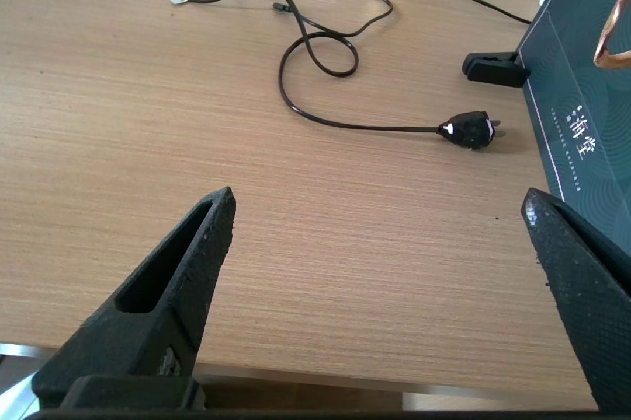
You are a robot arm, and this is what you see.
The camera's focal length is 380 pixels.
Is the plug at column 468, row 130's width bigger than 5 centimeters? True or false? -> false
